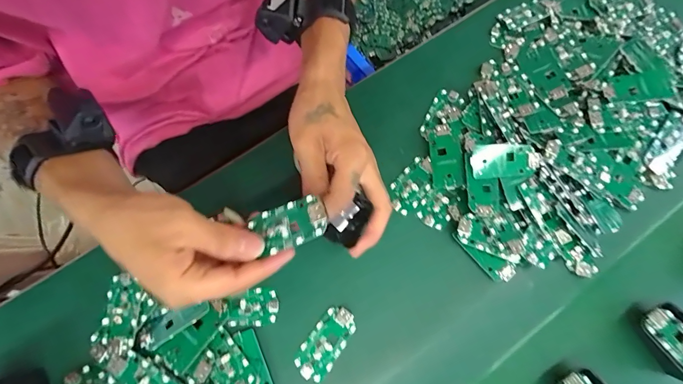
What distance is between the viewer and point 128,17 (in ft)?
0.980

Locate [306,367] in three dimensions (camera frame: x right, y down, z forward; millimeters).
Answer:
(-30, 153, 310)

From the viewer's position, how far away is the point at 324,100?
29.0 cm

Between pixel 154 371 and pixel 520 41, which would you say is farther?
pixel 520 41

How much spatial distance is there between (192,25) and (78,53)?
0.363 ft

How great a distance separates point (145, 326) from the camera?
30.8cm

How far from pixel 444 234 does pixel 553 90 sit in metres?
0.186

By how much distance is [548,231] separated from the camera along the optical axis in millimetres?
329

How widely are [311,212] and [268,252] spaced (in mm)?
44

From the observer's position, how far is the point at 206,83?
1.347 ft

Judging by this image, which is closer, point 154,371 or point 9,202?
point 154,371

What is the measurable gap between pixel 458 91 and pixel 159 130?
34.7cm

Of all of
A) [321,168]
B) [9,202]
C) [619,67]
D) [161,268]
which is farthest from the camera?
[9,202]

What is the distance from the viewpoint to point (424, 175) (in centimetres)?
35.5

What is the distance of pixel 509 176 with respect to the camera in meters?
0.340

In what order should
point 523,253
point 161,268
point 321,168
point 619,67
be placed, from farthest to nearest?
1. point 619,67
2. point 523,253
3. point 321,168
4. point 161,268

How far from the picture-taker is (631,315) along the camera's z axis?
1.157 feet

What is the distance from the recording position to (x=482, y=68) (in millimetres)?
386

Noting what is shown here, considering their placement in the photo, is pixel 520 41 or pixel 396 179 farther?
pixel 520 41

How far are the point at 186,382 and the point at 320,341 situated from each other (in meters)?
0.116

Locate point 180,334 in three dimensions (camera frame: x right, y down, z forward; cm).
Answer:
(-13.7, 12.1, 30.2)

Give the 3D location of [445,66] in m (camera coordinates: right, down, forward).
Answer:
(0.114, -0.138, 0.392)

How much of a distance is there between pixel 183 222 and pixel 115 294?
13.2cm
